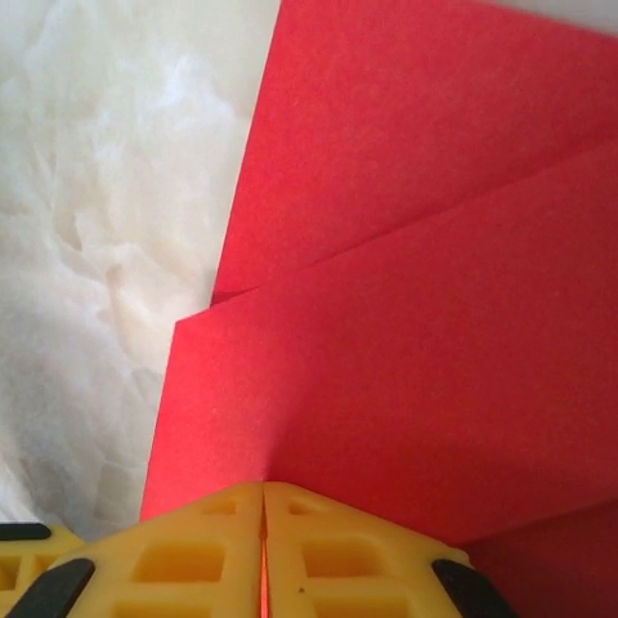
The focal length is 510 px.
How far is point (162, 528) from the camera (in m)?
0.07
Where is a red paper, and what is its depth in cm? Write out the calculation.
Position in the image: (458, 379)
Opposite edges: (378, 239), (495, 535)
Size in the image = √((495 - 378)² + (535 - 239)²) = 318 px
Physical size ≈ 4.1 cm
Distance from the camera = focal length × physical size / size in the image = 510 × 4.1 / 318 = 6.6 cm
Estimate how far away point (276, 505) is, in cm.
7.9
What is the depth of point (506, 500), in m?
0.06
